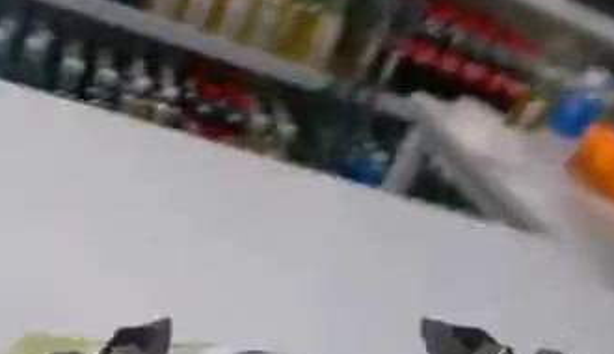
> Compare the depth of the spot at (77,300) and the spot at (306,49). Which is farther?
spot at (306,49)
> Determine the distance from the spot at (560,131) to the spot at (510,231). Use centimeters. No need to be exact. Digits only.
34
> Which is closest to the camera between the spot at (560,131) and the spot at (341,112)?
spot at (560,131)
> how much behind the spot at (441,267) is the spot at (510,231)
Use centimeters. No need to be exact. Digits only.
19
